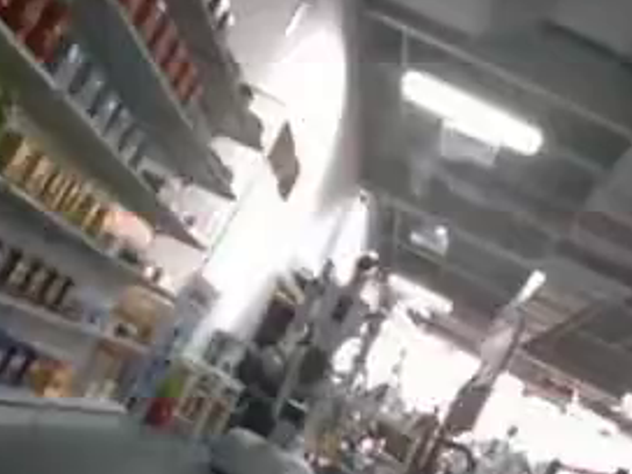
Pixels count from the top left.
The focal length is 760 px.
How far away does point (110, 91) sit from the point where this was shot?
Depth: 2.96 meters.
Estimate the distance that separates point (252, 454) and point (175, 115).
I'd say 2.04 meters.
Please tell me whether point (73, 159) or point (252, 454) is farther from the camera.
The more distant is point (252, 454).
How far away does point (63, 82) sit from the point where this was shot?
2.59 meters, roughly.
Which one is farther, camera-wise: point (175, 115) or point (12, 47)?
That would be point (175, 115).
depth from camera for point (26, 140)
Roughly 2.63 meters.
